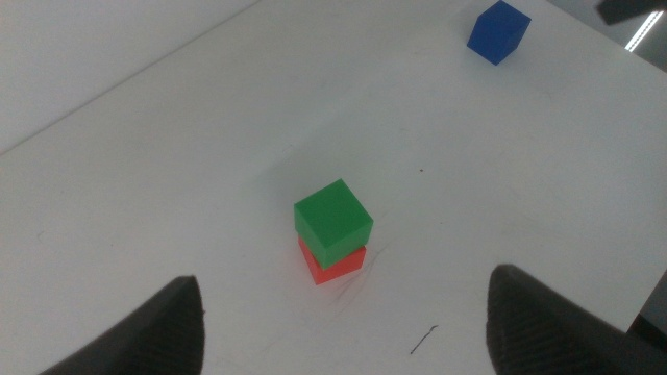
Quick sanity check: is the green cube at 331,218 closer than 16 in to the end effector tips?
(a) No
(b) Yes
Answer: (b) Yes
